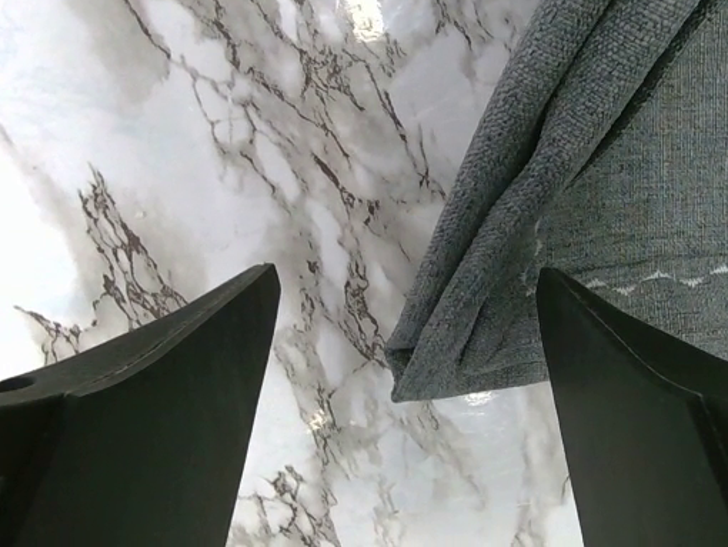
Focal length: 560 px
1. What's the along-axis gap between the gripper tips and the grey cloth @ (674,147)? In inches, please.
1.7 in.
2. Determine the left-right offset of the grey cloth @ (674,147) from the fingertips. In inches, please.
Right by 3.3 in.
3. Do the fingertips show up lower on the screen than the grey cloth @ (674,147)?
Yes.
